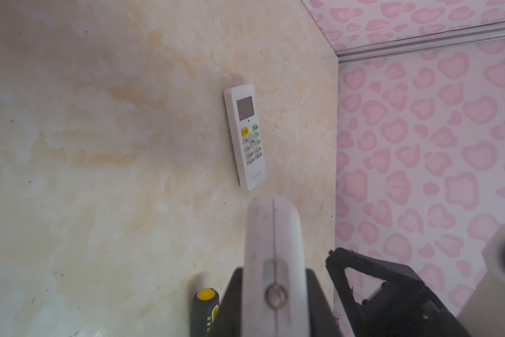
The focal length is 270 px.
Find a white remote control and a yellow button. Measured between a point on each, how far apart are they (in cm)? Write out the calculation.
White remote control: at (240, 96), depth ≈ 35.4 cm
Yellow button: at (205, 295), depth ≈ 28.5 cm
Offset in the image plane ≈ 20.5 cm
Depth offset = 35.4 - 28.5 = 6.9 cm
Distance = √(offset in the image plane² + depth offset²) = √(20.5² + 6.9²) = 21.6 cm
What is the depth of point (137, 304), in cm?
23.7
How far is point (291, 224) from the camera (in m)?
0.075
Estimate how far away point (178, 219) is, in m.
0.280
